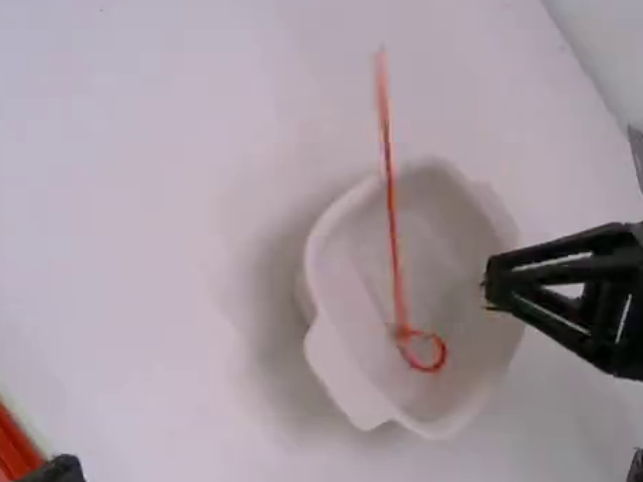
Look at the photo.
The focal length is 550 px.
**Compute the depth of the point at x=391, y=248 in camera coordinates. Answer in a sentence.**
The depth is 38.1 centimeters.

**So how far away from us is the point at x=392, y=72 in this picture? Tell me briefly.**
Close to 48.4 centimeters.

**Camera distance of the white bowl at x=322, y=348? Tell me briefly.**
About 26.3 centimeters.

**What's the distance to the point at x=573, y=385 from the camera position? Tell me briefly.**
Around 45.9 centimeters.

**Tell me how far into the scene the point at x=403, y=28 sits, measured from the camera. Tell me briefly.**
Looks like 52.9 centimeters.

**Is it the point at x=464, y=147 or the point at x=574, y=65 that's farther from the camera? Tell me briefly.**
Farther: the point at x=574, y=65

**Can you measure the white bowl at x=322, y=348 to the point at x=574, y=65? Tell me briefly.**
~73.4 centimeters

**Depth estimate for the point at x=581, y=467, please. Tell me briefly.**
Roughly 41.8 centimeters.

